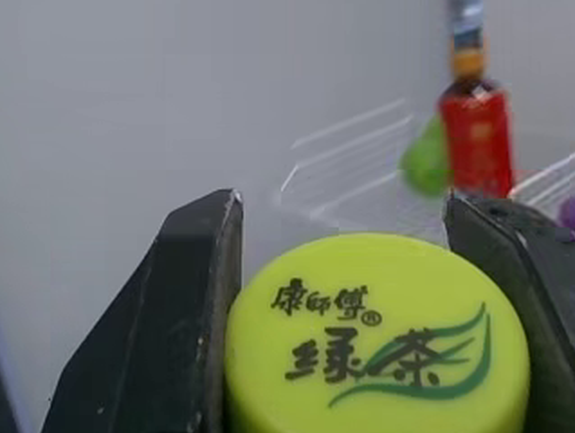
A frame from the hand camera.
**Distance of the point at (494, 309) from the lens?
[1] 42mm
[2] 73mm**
2

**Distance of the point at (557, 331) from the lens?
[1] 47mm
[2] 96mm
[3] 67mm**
3

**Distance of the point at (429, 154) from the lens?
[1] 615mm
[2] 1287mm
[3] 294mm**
1

